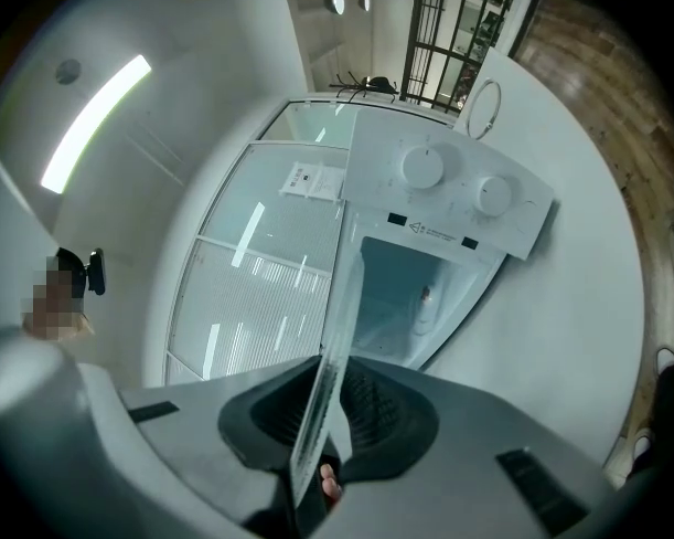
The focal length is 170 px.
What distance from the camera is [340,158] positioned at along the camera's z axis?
121.2 cm

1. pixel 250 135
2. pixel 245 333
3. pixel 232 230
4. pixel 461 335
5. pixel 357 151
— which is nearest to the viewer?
pixel 357 151

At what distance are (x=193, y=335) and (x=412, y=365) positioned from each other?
1.52 metres

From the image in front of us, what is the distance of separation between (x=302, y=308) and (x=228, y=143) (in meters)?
1.99

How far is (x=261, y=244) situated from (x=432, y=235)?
3.770ft

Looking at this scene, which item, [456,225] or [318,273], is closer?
[456,225]

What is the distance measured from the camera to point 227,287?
42.33 inches

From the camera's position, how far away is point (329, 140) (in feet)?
4.26

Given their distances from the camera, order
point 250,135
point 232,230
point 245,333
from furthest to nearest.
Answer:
point 250,135 > point 232,230 > point 245,333

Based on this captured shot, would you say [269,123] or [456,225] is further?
[269,123]

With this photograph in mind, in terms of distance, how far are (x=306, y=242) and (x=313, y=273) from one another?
8.70 inches

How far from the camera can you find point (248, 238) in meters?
1.15

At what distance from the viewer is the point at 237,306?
1039mm

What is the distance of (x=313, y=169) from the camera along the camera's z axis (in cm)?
120.5

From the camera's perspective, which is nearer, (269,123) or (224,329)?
(224,329)

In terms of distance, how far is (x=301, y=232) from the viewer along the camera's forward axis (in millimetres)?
1112

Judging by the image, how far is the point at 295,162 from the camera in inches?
49.01

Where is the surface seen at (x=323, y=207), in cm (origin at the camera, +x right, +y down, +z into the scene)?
(-9.3, -44.1, 113.6)

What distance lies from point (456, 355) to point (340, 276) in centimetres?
25.1

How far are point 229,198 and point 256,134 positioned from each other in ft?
2.71

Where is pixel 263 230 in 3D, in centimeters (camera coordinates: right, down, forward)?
(-54.0, -28.8, 114.5)

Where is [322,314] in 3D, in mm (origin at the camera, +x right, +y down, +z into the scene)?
(-86, 270, 981)

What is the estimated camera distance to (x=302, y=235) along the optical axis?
3.631 ft
